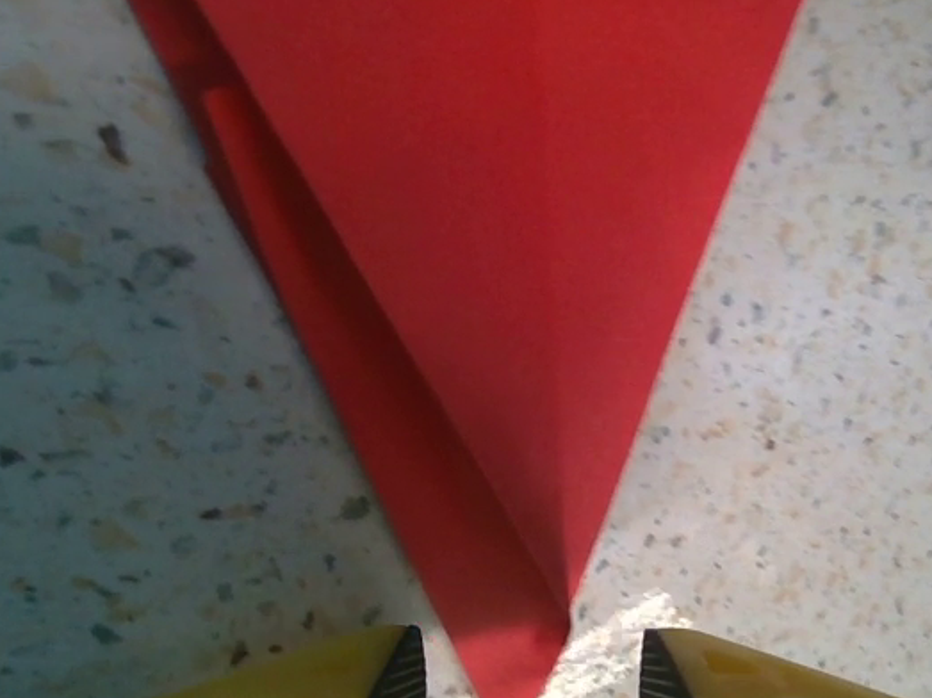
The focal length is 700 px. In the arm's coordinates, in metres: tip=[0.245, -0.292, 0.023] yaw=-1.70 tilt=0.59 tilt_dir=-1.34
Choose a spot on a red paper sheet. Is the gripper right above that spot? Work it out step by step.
Red paper sheet: pixel (473, 175)
Spot straight below the gripper: (489, 618)
Gap right in the picture: about -0.002 m
Gap up in the picture: about 0.063 m
Picture right, in the arm's axes = (cos(yaw), sin(yaw)) = (cos(-1.70), sin(-1.70)) = (-0.129, -0.992)
Picture up, in the arm's axes = (-sin(yaw), cos(yaw)) = (0.992, -0.129)
Move = gap right * picture right + gap up * picture up = -0.002 * (-0.129, -0.992) + 0.063 * (0.992, -0.129) = (0.063, -0.006) m
New position = tip + move = (0.245, -0.292) + (0.063, -0.006) = (0.308, -0.298) m
Length of the move = sqrt(0.063^2 + (-0.006)^2) = 0.063 m
Lined up (within 0.02 m)? 0.063 >= 0.02, so no
